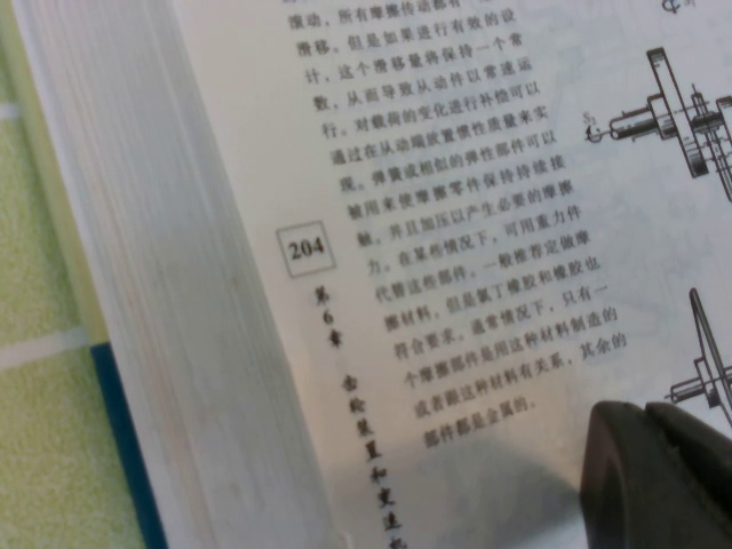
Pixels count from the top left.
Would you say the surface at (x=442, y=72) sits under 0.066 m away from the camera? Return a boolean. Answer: False
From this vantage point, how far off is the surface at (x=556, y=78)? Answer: It's 0.132 m away.
